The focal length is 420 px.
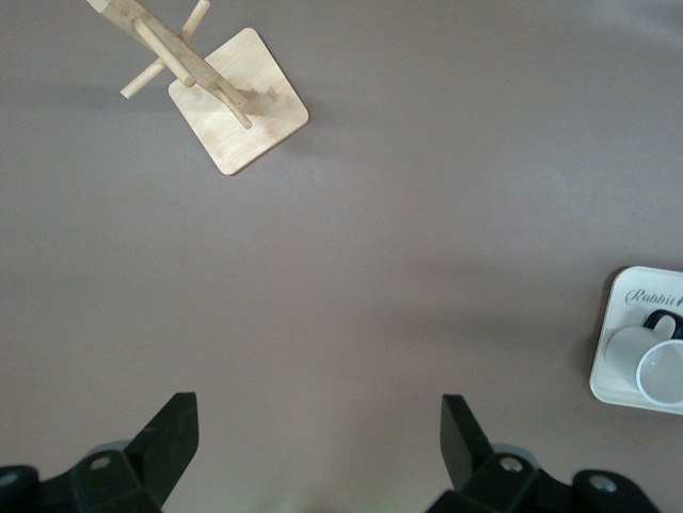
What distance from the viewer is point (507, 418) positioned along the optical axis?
2.205ft

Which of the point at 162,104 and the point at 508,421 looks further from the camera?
the point at 508,421

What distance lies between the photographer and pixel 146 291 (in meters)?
0.672

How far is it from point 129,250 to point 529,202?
0.634m

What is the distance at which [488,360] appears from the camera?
661 millimetres

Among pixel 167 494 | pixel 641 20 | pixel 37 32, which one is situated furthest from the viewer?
pixel 37 32

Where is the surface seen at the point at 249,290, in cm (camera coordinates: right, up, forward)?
(-15.4, -4.7, 66.4)

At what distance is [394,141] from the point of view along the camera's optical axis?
622mm

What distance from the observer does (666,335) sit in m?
0.615

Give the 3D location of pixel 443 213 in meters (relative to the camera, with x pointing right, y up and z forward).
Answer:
(0.151, 0.073, 0.633)

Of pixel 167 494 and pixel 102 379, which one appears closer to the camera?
pixel 167 494

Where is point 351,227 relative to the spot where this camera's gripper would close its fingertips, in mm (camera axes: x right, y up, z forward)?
(21, 115, 478)

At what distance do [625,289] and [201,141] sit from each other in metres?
0.690

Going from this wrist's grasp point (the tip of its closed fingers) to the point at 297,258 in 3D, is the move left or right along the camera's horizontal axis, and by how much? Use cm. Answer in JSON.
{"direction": "left", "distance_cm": 6.5}

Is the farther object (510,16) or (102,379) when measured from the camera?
(102,379)

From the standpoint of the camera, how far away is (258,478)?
708mm

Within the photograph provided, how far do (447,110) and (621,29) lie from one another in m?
0.266

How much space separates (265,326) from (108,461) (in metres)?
0.573

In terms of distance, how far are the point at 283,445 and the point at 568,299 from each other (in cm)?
52.1

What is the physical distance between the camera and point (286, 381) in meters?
0.681

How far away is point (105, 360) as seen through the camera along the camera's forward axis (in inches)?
27.23

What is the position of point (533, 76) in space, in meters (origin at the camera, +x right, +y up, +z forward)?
(0.275, 0.270, 0.600)

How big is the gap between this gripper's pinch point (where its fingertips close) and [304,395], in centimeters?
54.6

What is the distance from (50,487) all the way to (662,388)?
73.9 centimetres

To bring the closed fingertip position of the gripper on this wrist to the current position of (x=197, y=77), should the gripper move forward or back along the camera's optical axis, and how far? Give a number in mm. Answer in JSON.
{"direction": "forward", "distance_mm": 287}

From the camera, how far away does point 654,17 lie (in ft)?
1.911

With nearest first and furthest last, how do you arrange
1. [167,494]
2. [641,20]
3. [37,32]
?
[167,494]
[641,20]
[37,32]
